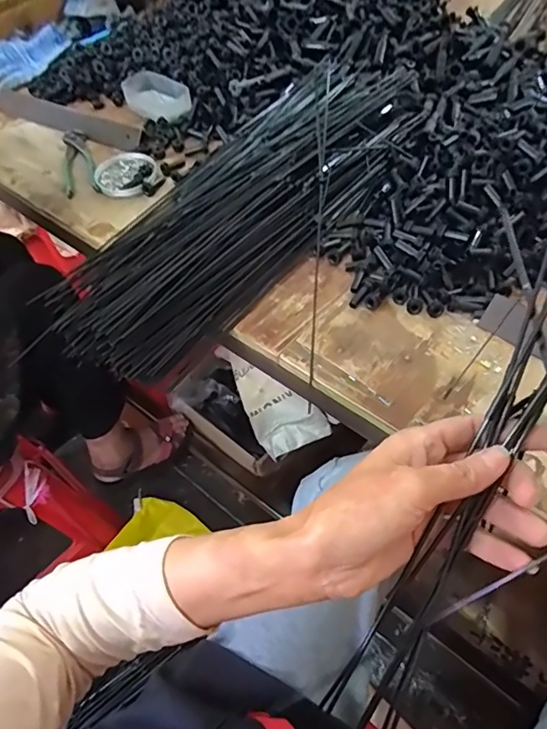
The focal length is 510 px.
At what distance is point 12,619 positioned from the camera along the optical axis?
331 millimetres

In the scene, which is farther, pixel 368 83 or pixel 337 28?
pixel 337 28

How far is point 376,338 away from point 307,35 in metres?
0.647

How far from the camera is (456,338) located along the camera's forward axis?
564 millimetres

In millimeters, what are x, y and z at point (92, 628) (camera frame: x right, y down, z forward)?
(-120, 177, 318)

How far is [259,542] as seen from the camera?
263 millimetres

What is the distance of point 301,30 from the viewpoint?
96.2cm

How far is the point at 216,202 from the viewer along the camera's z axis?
26.58 inches

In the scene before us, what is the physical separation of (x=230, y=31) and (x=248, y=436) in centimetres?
73.2

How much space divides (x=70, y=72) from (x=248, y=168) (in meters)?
0.452

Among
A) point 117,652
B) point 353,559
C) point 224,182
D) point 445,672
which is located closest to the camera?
point 353,559

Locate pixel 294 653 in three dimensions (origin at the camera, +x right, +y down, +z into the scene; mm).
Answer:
(20, 276, 448)

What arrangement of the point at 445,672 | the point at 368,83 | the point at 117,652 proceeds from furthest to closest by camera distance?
the point at 445,672
the point at 368,83
the point at 117,652

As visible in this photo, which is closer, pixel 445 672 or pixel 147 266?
pixel 147 266

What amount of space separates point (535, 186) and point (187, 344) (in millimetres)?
443

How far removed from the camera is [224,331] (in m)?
0.605

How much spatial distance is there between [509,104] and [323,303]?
442 mm

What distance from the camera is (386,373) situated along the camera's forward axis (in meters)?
0.543

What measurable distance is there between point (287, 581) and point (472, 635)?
948 mm

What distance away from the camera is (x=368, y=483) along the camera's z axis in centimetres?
25.4

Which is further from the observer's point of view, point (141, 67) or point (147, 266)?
point (141, 67)

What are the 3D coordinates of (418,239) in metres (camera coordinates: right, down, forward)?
(0.172, -0.141, 0.626)

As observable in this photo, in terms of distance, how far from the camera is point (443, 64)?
2.806 ft
